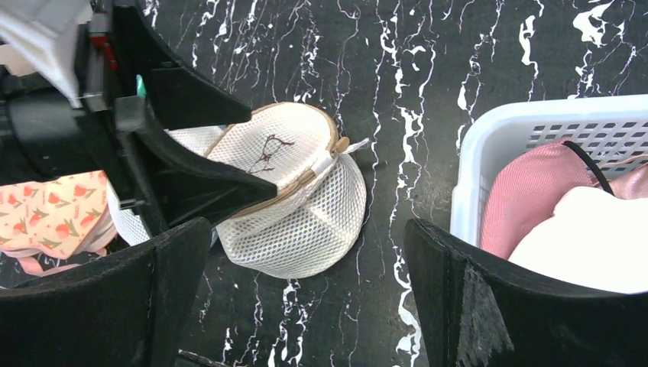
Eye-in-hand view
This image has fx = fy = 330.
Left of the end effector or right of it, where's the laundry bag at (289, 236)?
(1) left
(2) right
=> (1) left
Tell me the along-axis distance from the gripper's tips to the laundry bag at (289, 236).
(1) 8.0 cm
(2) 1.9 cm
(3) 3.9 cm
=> (1) 8.0 cm
